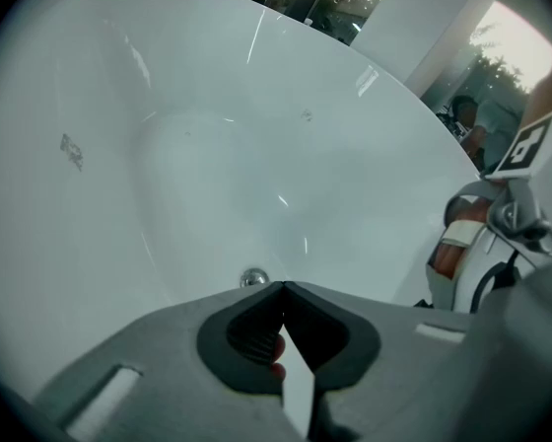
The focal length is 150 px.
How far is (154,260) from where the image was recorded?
297 mm

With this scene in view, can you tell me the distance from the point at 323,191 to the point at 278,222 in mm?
142

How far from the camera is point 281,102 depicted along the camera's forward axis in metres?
0.374

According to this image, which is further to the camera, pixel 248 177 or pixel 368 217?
pixel 248 177

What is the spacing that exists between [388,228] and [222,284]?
1.274 ft

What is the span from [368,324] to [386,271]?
288 millimetres

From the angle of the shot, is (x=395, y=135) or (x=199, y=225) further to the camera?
(x=199, y=225)

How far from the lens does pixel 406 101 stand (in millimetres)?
195

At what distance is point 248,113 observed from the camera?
17.06 inches

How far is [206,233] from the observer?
351 millimetres

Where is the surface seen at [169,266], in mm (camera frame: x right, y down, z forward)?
(-251, 109, 305)

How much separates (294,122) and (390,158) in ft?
0.904

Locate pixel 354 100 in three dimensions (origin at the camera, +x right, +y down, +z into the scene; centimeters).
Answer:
(18.1, -28.2, 25.8)

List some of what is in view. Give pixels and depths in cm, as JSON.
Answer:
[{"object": "drain", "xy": [253, 277], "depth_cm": 34.0}, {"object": "basin", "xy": [225, 180], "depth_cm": 40.7}]

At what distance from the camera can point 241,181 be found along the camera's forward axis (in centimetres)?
41.6

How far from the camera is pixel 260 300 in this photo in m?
0.082

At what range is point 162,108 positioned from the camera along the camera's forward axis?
1.295 feet

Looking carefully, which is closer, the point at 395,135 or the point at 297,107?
the point at 395,135
